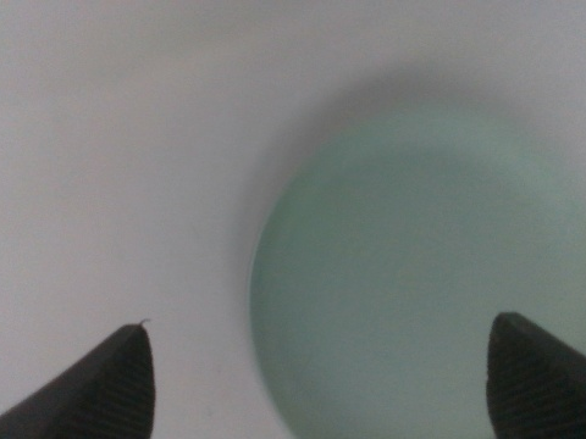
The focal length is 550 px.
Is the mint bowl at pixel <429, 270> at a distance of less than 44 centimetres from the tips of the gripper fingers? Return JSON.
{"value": true}
